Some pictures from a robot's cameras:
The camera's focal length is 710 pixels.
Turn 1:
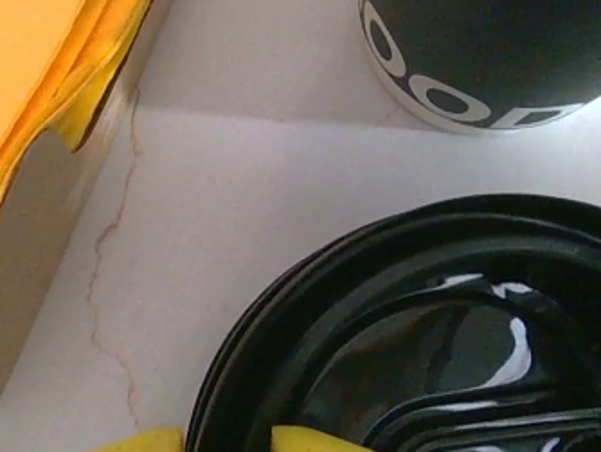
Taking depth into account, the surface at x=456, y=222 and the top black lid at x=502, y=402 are 1.3 inches apart.
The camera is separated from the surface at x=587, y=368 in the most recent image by 4.7 inches.
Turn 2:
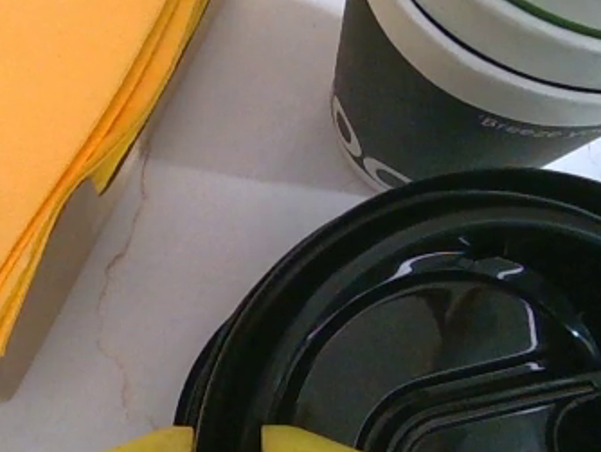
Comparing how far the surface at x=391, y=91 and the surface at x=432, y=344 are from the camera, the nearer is the surface at x=432, y=344.
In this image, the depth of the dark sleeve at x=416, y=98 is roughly 6.2 inches.
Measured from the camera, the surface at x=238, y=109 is 9.4 inches away.
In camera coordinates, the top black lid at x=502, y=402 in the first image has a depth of 4.7 inches.
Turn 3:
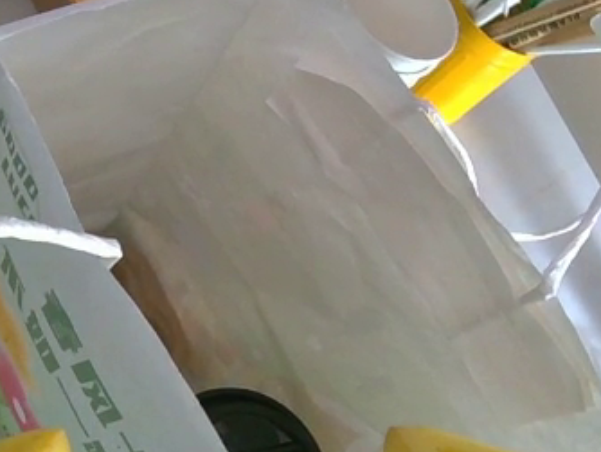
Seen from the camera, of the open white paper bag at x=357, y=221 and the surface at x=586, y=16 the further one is the surface at x=586, y=16.
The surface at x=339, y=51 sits 9.7 inches from the camera.
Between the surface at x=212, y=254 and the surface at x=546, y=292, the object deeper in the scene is the surface at x=212, y=254.
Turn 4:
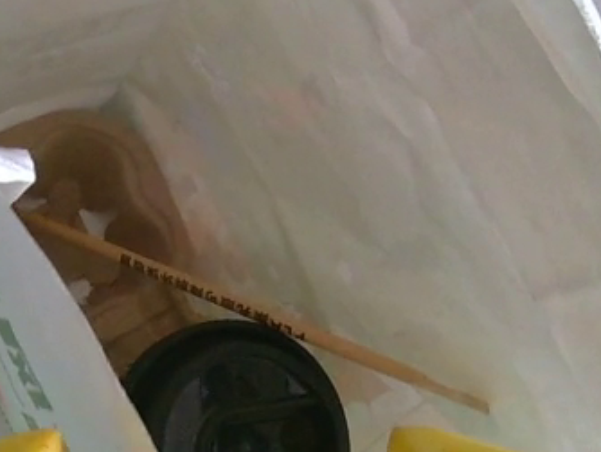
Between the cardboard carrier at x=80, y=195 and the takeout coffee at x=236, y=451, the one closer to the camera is the takeout coffee.
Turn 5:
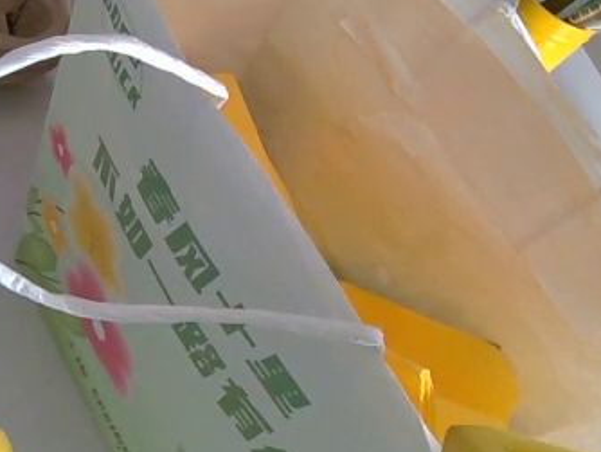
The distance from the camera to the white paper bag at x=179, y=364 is 9.9 inches.
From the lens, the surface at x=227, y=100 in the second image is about 9.4 inches away.
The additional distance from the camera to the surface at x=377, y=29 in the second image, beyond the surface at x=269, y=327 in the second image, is 2.2 inches.
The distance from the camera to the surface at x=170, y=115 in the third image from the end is 12.4 inches.
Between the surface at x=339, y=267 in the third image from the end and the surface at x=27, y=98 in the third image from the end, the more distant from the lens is the surface at x=339, y=267 in the third image from the end.
